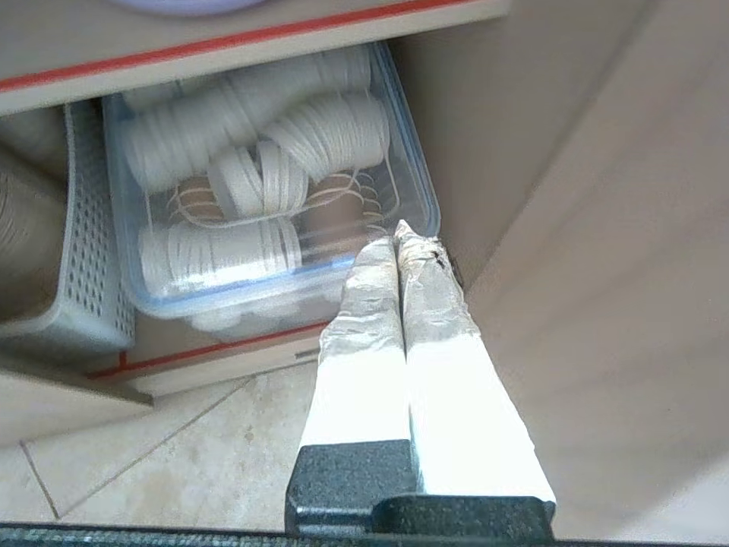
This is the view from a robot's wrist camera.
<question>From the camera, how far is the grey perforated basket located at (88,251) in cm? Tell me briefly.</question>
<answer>Depth: 53.9 centimeters.</answer>
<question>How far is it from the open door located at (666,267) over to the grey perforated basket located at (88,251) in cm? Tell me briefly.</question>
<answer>I get 54.7 centimeters.</answer>
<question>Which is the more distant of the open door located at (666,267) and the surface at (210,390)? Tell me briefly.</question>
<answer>I'd go with the surface at (210,390).</answer>
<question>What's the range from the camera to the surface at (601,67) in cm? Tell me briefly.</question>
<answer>Estimated at 23.1 centimeters.</answer>
